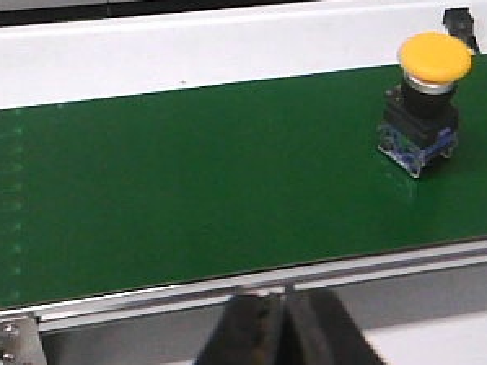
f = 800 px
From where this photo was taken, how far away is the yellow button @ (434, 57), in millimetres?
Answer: Approx. 403 millimetres.
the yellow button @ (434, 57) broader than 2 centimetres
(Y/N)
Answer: Y.
